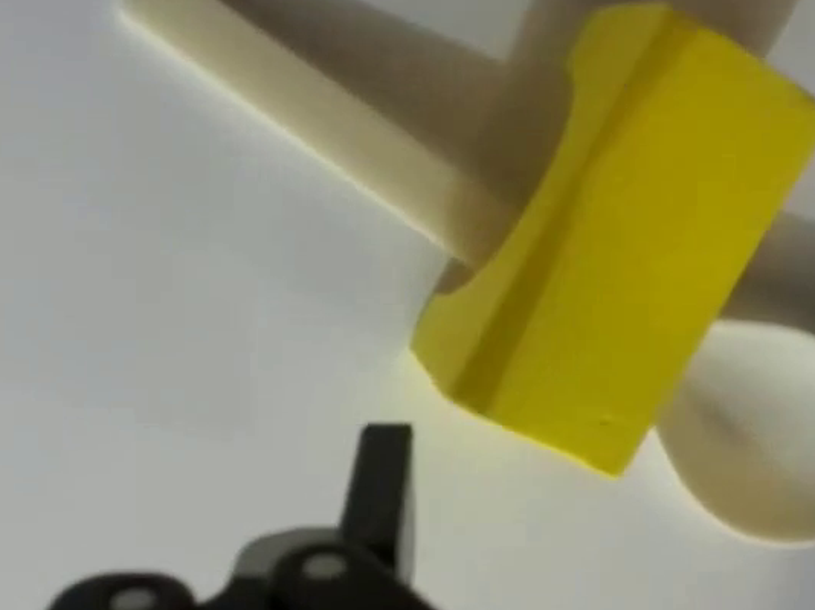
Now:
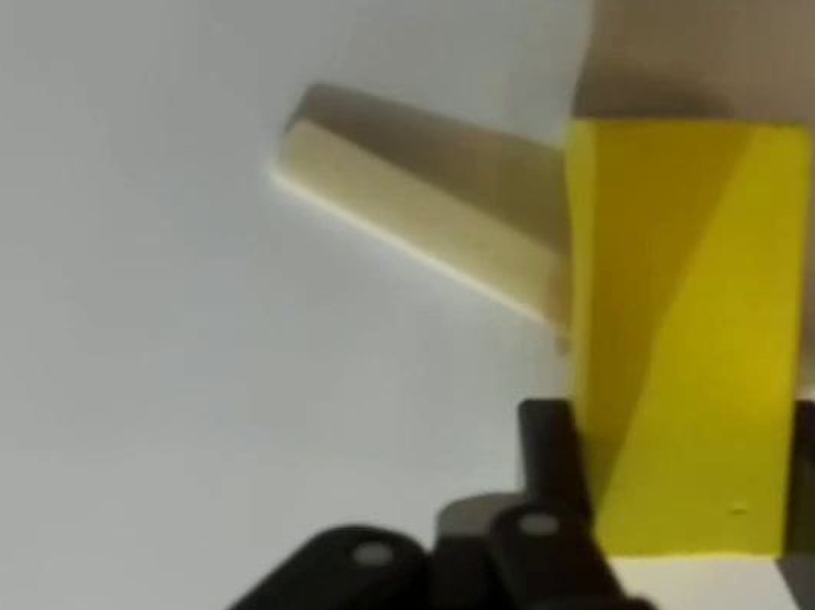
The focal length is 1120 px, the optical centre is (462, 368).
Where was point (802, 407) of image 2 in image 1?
moved
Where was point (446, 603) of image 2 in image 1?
on the gripper
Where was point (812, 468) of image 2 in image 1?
on the gripper
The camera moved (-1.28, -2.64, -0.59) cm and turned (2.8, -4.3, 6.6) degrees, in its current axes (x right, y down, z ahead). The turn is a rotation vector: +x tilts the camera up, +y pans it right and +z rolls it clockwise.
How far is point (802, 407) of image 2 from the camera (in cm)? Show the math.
Same point in image 1: it moved, so can't triangulate
Depth ≈ 16.4 cm
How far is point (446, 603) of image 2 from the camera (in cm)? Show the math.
Same point in image 1: it moves with the camera, so can't triangulate
Depth ≈ 12.0 cm
